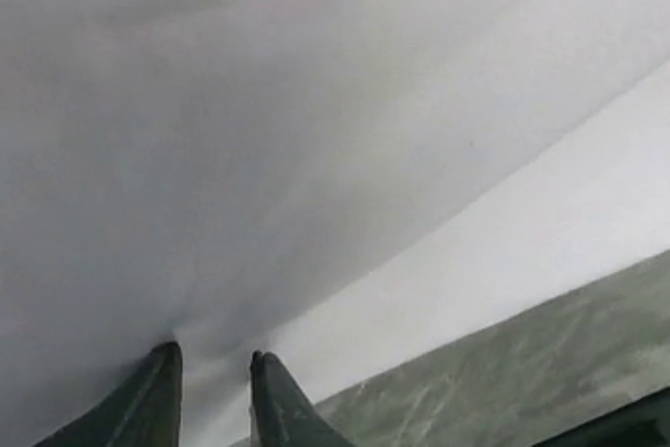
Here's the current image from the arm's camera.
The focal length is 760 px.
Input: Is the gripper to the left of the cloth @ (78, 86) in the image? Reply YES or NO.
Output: NO
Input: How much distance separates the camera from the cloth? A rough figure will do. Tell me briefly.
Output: The camera is 10 centimetres from the cloth.
